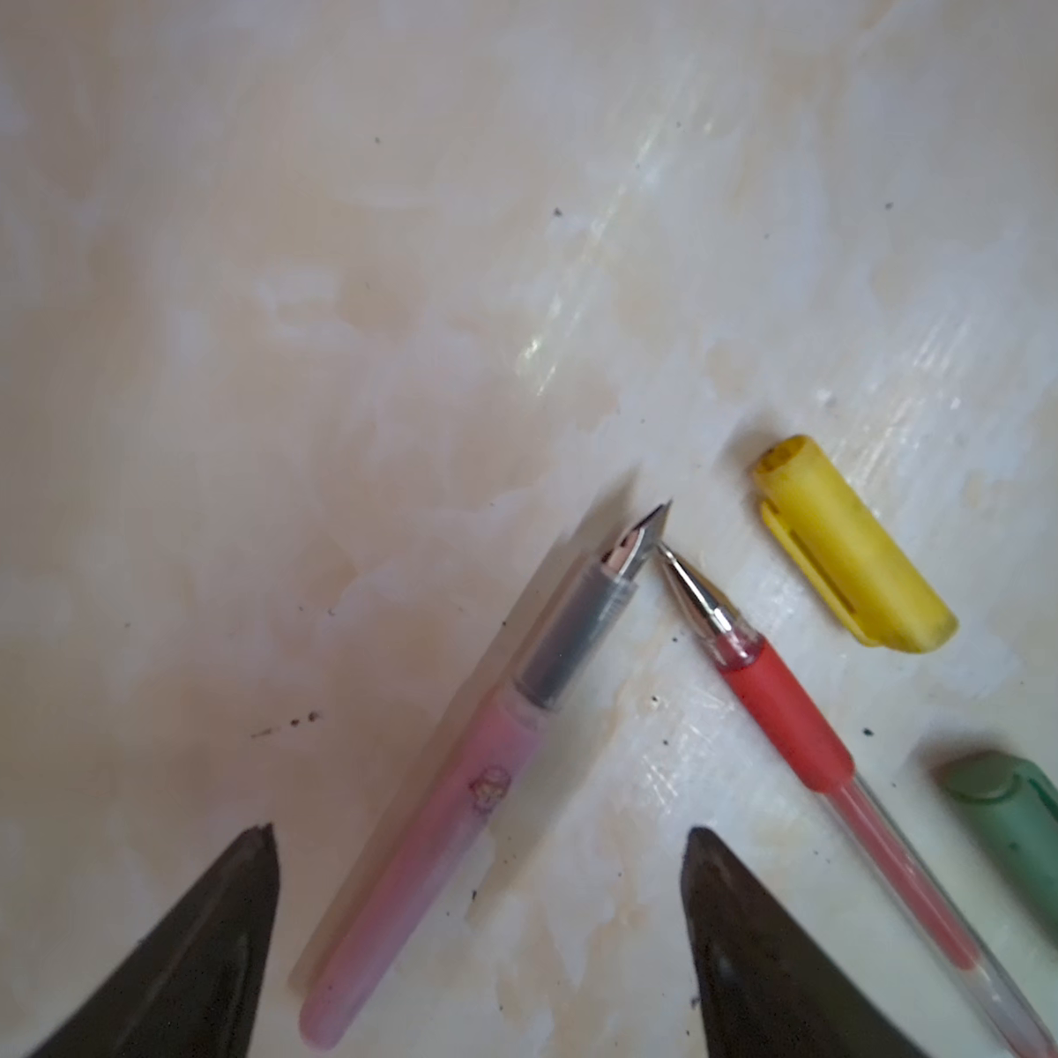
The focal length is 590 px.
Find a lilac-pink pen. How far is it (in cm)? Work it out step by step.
Pixel: (494, 751)
Endpoints: (451, 751), (508, 787)
Apparent size = √((508 - 451)² + (787 - 751)²) = 67 px
Real size ≈ 1.2 cm
Depth = focal length × real size / apparent size = 590 × 1.2 / 67 = 10.6 cm
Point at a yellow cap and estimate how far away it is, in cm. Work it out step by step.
Pixel: (817, 516)
Endpoints: (766, 454), (923, 652)
Apparent size = √((923 - 766)² + (652 - 454)²) = 253 px
Real size ≈ 4.2 cm
Depth = focal length × real size / apparent size = 590 × 4.2 / 253 = 9.8 cm
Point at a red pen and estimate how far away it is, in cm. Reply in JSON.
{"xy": [758, 677], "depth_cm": 10.7}
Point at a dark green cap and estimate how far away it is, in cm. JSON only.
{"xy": [1034, 835], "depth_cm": 10.9}
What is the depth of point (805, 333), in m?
0.105
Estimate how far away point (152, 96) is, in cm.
9.9
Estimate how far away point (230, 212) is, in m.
0.102
